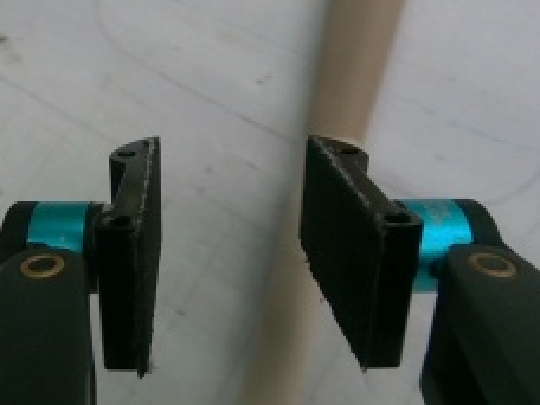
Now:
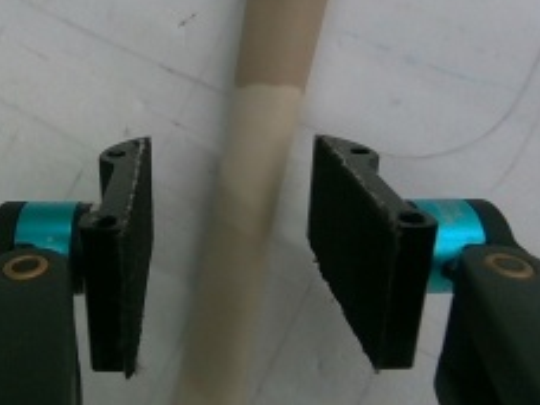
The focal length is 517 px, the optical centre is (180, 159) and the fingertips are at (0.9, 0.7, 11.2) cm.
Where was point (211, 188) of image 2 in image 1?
[278, 220]
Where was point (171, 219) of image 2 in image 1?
[242, 244]
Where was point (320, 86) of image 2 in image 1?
[375, 141]
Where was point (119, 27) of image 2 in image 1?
[205, 81]
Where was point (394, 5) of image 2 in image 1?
[441, 77]
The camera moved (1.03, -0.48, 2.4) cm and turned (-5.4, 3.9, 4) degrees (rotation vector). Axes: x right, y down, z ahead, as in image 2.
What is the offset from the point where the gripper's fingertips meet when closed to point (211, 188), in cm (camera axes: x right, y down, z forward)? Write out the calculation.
Match in image 1: (278, 220)
Lens distortion: small
With the camera's turn undone = (278, 220) rotated by (5.4, -3.9, -4) degrees = (244, 165)
Parallax in x = 244 - 211 = 33 px
Pixels from centre = 244 - 180 = 64 px
Depth = (focal length * move right - pixels from centre * move ahead) / parallax = (517 * 1.03 - 64 * 2.4) / 33 = (532.51 - 153.6) / 33 = 378.91 / 33 = 11.5 cm
Right of the camera = (x - centre x) * depth / focal length = (211 - 180) * 11.5 / 517 = 0.7 cm
Down from the camera = (y - centre y) * depth / focal length = (188 - 159) * 11.5 / 517 = 0.6 cm
Offset = (right, down, depth) - fingertips = (0.7, 0.6, 11.5) - (0.9, 0.7, 11.2) = (-0.2, -0.1, 0.3) cm
Between the fingers? yes
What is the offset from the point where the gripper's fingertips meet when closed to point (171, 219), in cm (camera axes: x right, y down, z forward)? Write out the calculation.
Match in image 1: (242, 244)
Lens distortion: small
With the camera's turn undone = (242, 244) rotated by (5.4, -3.9, -4) degrees = (210, 191)
Parallax in x = 210 - 171 = 39 px
Pixels from centre = 210 - 180 = 30 px
Depth = (focal length * move right - pixels from centre * move ahead) / parallax = (517 * 1.03 - 30 * 2.4) / 39 = (532.51 - 72) / 39 = 460.51 / 39 = 11.8 cm
Right of the camera = (x - centre x) * depth / focal length = (171 - 180) * 11.8 / 517 = -0.2 cm
Down from the camera = (y - centre y) * depth / focal length = (219 - 159) * 11.8 / 517 = 1.4 cm
Offset = (right, down, depth) - fingertips = (-0.2, 1.4, 11.8) - (0.9, 0.7, 11.2) = (-1.1, 0.7, 0.6) cm
Between the fingers? yes
